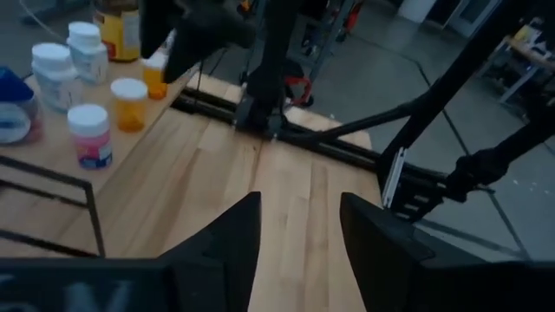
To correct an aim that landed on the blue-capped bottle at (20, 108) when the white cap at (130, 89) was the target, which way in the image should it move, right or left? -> Right.
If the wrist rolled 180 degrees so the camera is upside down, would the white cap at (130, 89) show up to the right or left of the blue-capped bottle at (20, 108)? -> Left.
